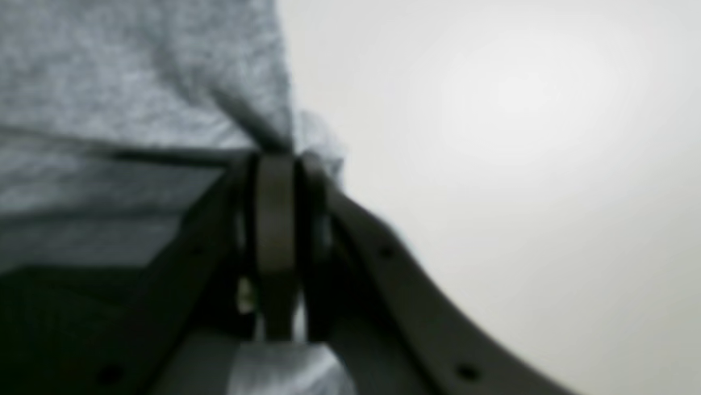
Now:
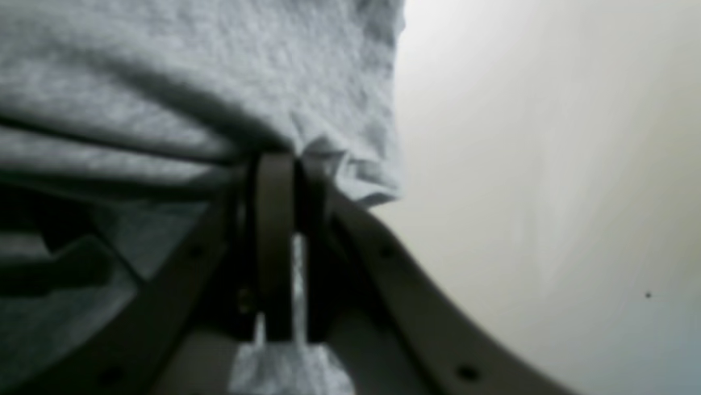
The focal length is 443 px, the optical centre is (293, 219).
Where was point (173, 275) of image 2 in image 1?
on the gripper
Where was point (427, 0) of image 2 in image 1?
out of view
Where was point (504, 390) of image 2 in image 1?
on the gripper
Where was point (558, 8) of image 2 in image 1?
out of view
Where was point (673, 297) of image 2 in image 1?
out of view
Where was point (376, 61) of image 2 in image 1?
out of view
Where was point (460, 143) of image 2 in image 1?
out of view
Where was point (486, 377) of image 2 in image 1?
on the gripper
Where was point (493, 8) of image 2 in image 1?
out of view
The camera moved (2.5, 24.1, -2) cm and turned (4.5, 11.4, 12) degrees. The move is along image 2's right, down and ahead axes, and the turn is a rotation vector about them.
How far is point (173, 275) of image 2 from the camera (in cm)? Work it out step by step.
Same point in image 1: it moves with the camera, so can't triangulate
Estimated depth ~ 7.8 cm
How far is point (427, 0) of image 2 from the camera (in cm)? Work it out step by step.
Same point in image 1: out of view, so can't triangulate
Estimated depth ~ 20.3 cm
